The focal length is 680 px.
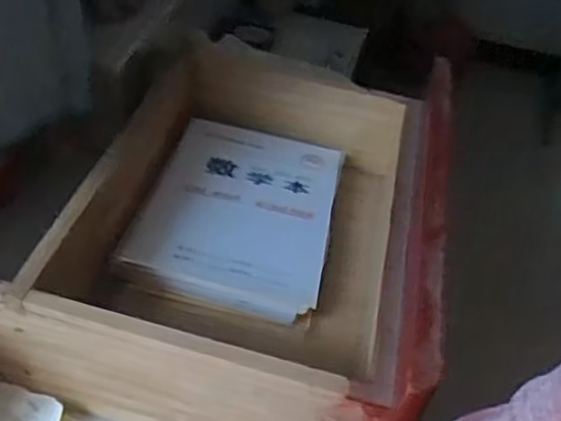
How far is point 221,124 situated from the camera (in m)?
0.82

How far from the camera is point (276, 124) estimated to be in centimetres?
83.3

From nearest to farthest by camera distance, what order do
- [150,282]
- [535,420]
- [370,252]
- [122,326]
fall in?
1. [535,420]
2. [122,326]
3. [150,282]
4. [370,252]

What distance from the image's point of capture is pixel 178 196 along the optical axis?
72.7cm

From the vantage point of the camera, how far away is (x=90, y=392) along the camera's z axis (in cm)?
53.2

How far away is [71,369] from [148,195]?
0.891 ft

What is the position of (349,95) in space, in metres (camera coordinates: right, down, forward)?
(0.078, -0.134, 0.802)

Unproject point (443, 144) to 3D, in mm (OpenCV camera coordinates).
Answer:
(129, -53, 559)

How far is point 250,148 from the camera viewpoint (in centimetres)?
80.9

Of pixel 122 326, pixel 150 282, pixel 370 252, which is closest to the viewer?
pixel 122 326

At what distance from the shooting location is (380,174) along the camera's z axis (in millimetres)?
836

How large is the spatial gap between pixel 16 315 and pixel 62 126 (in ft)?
0.85

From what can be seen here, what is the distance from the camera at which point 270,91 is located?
82.0 centimetres

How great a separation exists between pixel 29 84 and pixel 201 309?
0.28 m

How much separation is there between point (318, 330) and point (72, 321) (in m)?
0.25

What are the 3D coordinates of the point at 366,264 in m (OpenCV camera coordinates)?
(0.089, 0.058, 0.730)

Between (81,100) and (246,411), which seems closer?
(246,411)

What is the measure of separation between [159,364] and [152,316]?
165 millimetres

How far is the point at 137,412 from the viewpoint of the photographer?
1.747 ft

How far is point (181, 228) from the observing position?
0.67 m

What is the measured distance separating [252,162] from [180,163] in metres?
0.08

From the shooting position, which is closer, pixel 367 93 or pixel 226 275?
pixel 226 275

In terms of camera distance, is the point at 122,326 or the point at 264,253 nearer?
the point at 122,326
